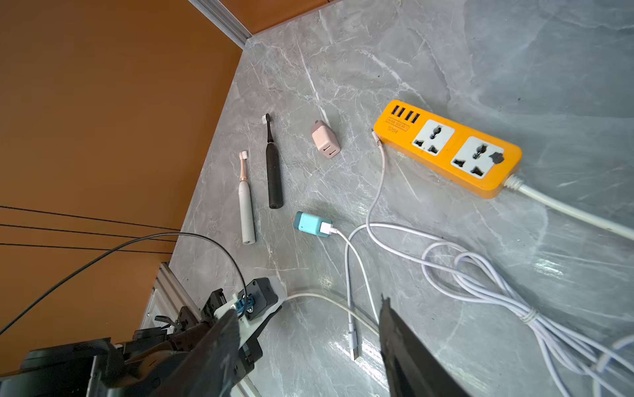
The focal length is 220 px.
1. Which way in the image would the orange power strip need to slide to cover the beige adapter @ (324, 138), left or right?
[1] right [2] left
2
2. If the camera may only move in a straight line, which of the orange power strip or the beige adapter @ (324, 138) is the longer trip to bump?
[1] the orange power strip [2] the beige adapter
2
3. As the wrist camera sees it, which direction, right or left, takes the gripper away from contact with the orange power strip?
[1] left [2] right
1
4. Suppose a laser rangefinder on the camera measures both. Which reflection returns later, the teal adapter @ (307, 222) or the orange power strip?
[1] the teal adapter [2] the orange power strip
1
5. Would the teal adapter @ (307, 222) have a smaller row number than the orange power strip in an image array where row 0 is the top?
[1] no [2] yes
1
